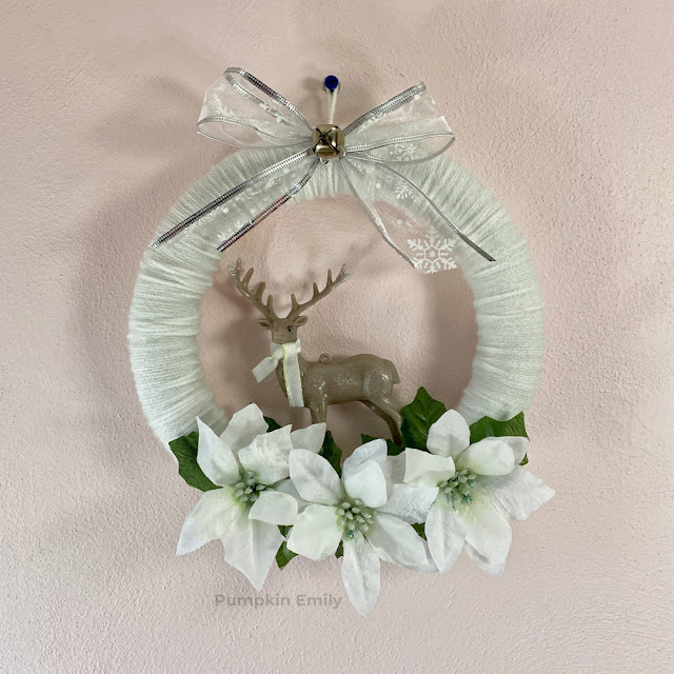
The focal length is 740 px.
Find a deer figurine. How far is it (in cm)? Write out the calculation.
Pixel: (321, 373)
Opposite edges: (229, 268), (401, 440)
Size in the image = √((401 - 229)² + (440 - 268)²) = 243 px
Actual size ≈ 14.9 cm
Distance = focal length × actual size / size in the image = 740 × 14.9 / 243 = 45.4 cm
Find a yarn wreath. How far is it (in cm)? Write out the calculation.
Pixel: (305, 464)
Opposite edges: (129, 332), (552, 493)
Size in the image = √((552 - 129)² + (493 - 332)²) = 453 px
Actual size ≈ 27.3 cm
Distance = focal length × actual size / size in the image = 740 × 27.3 / 453 = 44.6 cm
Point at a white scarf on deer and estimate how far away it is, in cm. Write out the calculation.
Pixel: (288, 370)
Opposite edges: (273, 342), (300, 407)
Size in the image = √((300 - 273)² + (407 - 342)²) = 70 px
Actual size ≈ 4.2 cm
Distance = focal length × actual size / size in the image = 740 × 4.2 / 70 = 44.4 cm
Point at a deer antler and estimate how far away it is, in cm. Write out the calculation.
Pixel: (318, 293)
Opposite edges: (286, 317), (345, 272)
Size in the image = √((345 - 286)² + (317 - 272)²) = 74 px
Actual size ≈ 4.5 cm
Distance = focal length × actual size / size in the image = 740 × 4.5 / 74 = 45.0 cm
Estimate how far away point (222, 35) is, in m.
0.474
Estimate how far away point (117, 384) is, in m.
0.499
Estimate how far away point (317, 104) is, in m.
0.475
